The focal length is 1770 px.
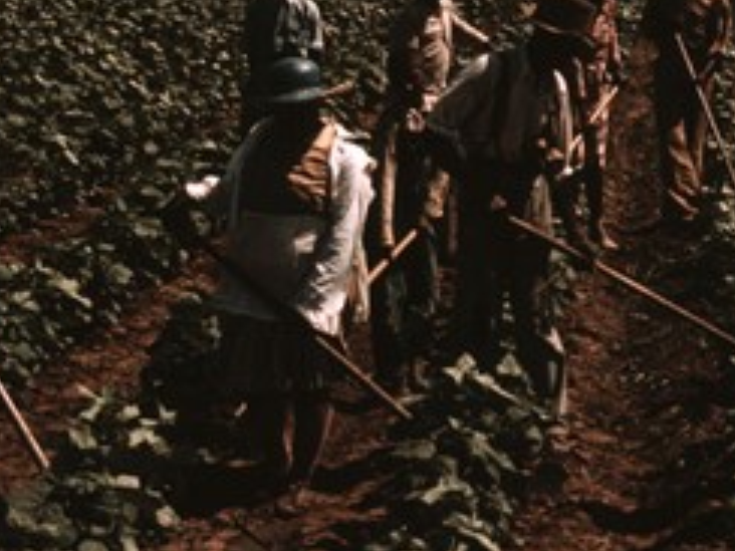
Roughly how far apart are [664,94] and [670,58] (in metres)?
0.26

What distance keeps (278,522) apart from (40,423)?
160 cm

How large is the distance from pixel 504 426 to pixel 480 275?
2.73ft

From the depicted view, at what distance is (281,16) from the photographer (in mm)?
10063

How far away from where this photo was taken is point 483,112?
7.80 meters

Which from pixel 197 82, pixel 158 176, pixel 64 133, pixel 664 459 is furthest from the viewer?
pixel 197 82

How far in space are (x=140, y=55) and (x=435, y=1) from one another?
10.0 meters

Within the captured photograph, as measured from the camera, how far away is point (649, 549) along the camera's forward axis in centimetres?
729

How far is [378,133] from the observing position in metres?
9.25

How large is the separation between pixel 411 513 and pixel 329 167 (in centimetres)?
142

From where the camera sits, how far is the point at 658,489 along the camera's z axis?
26.0ft

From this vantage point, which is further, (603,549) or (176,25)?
(176,25)

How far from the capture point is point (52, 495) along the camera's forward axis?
260 inches

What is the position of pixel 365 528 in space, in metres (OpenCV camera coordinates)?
(-0.01, 1.04, 7.30)

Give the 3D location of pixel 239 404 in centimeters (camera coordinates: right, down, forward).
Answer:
(-62, 63, 864)

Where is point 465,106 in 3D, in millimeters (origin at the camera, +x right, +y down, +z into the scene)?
(434, -747, 7819)

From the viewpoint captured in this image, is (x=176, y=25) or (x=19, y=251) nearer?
(x=19, y=251)

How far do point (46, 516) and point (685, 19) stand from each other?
7065 mm

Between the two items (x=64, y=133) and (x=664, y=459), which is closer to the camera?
(x=664, y=459)

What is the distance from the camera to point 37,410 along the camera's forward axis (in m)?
8.59

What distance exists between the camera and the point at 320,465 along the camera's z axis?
26.5 feet

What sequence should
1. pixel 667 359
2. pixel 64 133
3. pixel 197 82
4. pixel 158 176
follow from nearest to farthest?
pixel 667 359 < pixel 158 176 < pixel 64 133 < pixel 197 82

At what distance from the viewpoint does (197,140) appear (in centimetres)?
1446
